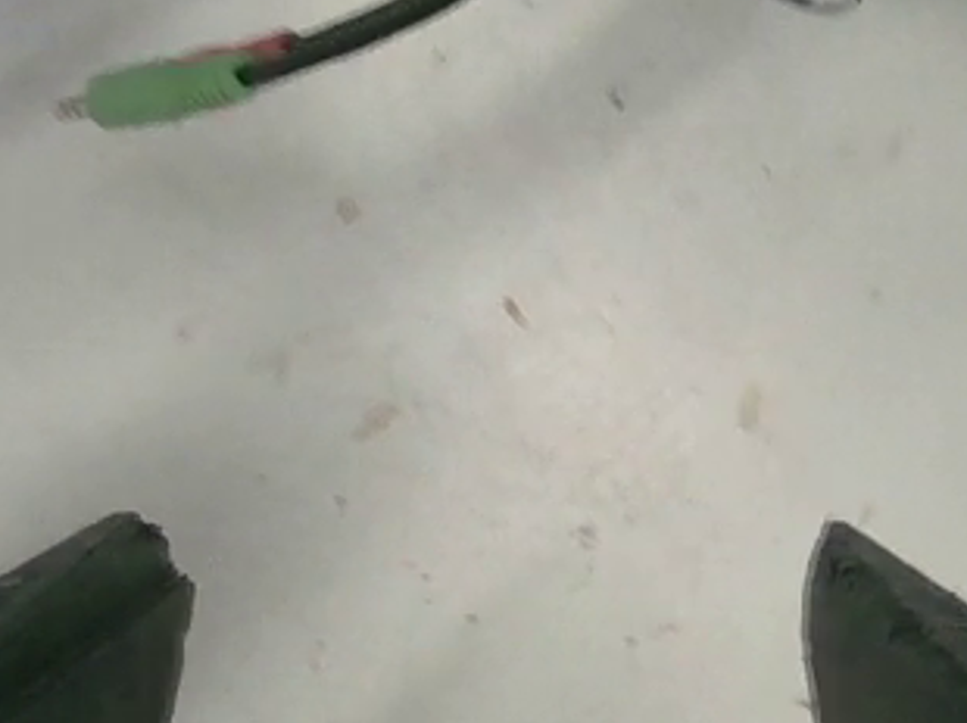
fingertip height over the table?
around 12.1 cm
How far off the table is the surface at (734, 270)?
around 0.0 cm
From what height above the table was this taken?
around 25.5 cm
